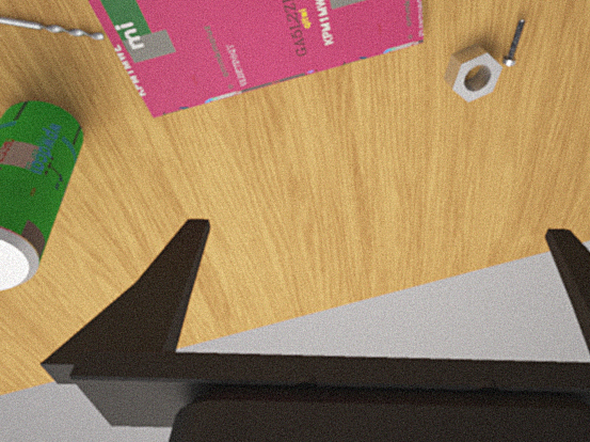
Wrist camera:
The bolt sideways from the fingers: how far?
My estimate is 13.1 cm right.

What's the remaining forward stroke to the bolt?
Close to 27.1 cm.

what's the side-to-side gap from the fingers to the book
Approximately 9.3 cm left.

